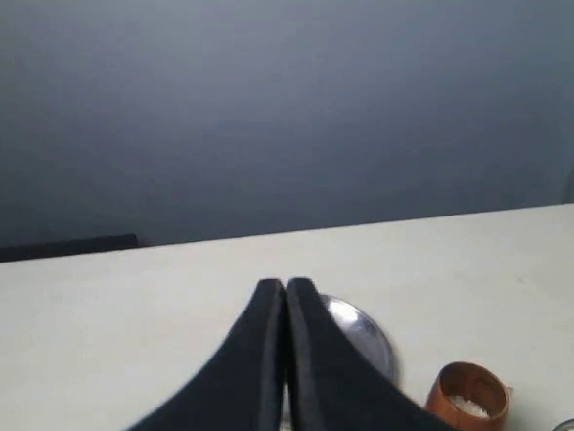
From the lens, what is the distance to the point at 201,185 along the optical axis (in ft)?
3.551

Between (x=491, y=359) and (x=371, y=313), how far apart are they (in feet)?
0.510

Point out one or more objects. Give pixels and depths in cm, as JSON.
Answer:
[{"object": "steel plate", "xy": [365, 335], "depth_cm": 62.6}, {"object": "desk", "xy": [85, 325], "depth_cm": 63.1}, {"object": "cup", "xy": [469, 396], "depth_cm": 53.8}]

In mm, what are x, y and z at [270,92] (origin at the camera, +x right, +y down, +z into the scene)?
(-35, -258, 998)

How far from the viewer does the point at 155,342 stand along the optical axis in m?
0.613

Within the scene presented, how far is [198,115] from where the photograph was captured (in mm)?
987

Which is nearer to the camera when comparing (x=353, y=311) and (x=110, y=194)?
(x=353, y=311)

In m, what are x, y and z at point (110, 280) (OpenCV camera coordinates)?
(-0.257, 0.094, 0.705)

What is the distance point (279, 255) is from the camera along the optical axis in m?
0.777

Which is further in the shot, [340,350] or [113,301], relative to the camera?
[113,301]

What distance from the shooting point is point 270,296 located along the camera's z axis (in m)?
0.105

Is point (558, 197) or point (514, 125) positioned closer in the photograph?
point (514, 125)

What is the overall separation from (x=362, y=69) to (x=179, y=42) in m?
0.385

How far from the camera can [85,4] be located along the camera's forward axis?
83.3cm

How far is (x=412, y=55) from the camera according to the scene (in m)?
1.028

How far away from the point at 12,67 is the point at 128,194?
33.1cm

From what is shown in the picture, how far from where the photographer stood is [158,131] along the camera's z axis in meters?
0.988

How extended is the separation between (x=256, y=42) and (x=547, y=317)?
686 mm
